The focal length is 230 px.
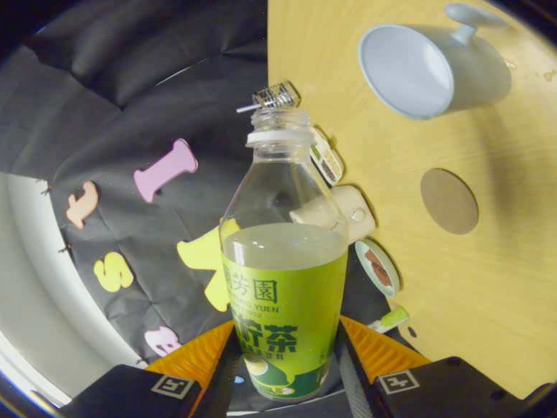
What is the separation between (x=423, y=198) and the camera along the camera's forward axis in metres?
0.347

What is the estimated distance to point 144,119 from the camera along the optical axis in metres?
0.773

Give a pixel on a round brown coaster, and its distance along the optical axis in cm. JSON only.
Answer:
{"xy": [449, 202], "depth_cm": 27.7}

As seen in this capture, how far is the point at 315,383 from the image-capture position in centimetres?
10.4

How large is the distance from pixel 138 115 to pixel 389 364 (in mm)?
1090

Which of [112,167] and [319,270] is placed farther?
[112,167]

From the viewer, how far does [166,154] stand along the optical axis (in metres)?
0.788

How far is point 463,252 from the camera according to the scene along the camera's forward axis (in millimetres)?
282

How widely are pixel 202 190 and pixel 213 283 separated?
1.337 feet

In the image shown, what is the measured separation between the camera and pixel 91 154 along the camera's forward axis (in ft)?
2.580

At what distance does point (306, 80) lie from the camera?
1.581ft

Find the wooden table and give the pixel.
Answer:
[535, 284]

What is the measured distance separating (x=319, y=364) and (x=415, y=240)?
1.449ft

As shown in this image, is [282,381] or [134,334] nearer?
[282,381]

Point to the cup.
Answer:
(426,68)

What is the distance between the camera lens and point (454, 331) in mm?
368

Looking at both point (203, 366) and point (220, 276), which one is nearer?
point (203, 366)

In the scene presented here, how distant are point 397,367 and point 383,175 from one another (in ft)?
1.470

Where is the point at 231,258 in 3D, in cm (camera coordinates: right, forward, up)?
(-2.0, 9.5, -2.4)

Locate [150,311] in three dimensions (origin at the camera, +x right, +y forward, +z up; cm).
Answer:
(-59.2, 84.4, -52.4)

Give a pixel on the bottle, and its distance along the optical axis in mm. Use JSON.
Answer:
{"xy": [283, 277], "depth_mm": 89}
